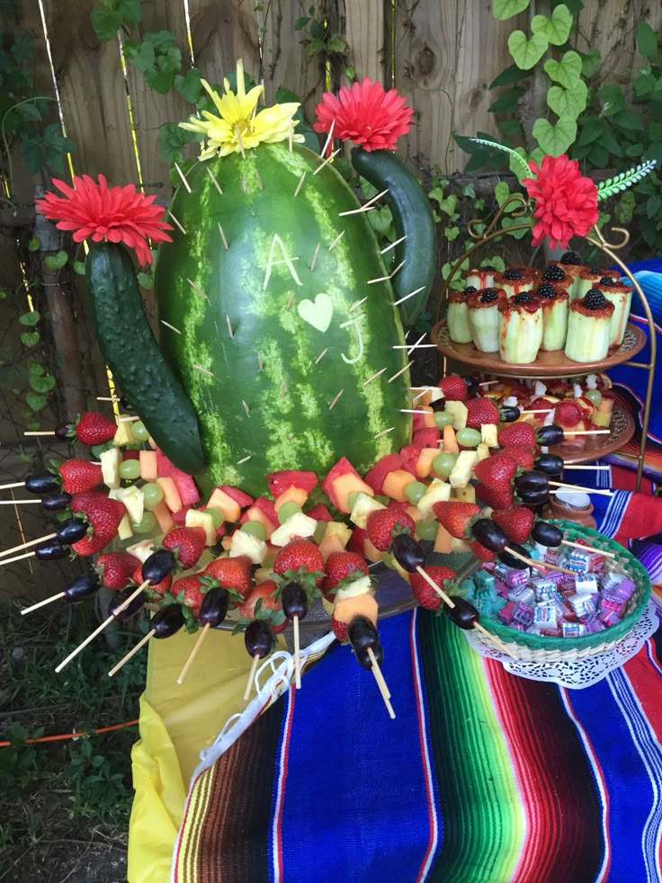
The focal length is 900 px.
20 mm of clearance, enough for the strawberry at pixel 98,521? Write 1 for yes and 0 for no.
0
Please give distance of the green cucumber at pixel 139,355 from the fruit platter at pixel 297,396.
Roughly 138 mm.
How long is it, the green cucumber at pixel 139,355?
Roughly 202 mm.
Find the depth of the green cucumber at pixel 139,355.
Roughly 736 mm.
